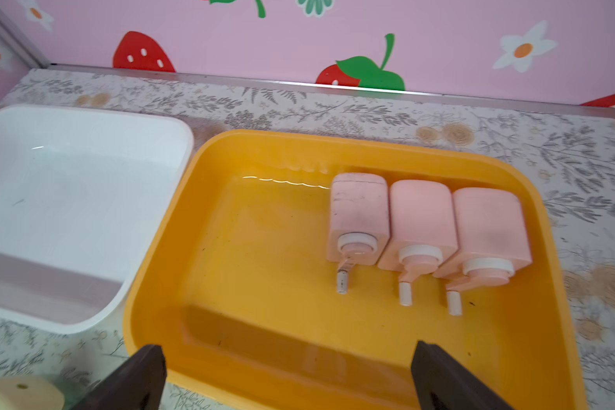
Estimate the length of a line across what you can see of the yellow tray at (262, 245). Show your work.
True size ≈ 35.7 cm
Opposite edges: (138, 273), (571, 317)
Size in the image = √((571 − 138)² + (317 − 273)²) = 435 px
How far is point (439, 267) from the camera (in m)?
0.251
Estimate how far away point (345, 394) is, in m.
0.247
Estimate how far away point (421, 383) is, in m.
0.090
